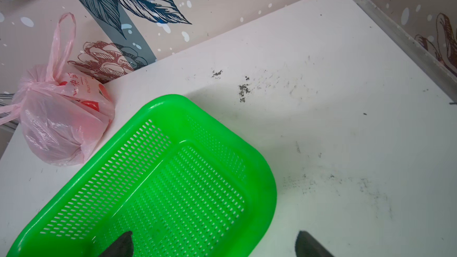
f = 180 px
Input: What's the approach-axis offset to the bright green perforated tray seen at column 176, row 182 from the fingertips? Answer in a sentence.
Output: Looking down the gripper's axis, the fingertips are behind the bright green perforated tray seen at column 176, row 182 by 20.6cm.
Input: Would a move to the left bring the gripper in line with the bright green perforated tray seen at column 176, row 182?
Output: yes
